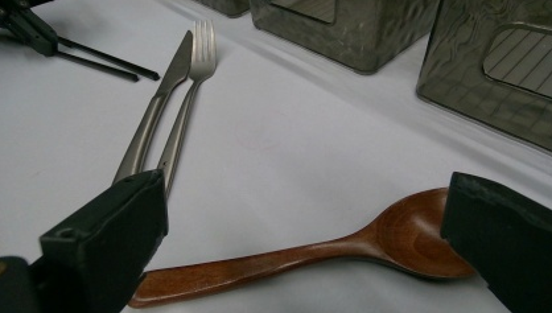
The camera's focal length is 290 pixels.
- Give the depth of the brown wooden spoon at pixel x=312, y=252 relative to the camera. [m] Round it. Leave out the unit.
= 0.13
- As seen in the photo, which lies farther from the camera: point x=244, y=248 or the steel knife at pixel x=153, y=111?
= steel knife at pixel x=153, y=111
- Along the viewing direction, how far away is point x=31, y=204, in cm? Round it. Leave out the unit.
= 18
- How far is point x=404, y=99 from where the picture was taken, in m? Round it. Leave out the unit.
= 0.20
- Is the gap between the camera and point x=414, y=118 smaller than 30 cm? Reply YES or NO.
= YES
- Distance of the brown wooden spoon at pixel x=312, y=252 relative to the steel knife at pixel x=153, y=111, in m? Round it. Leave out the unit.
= 0.17
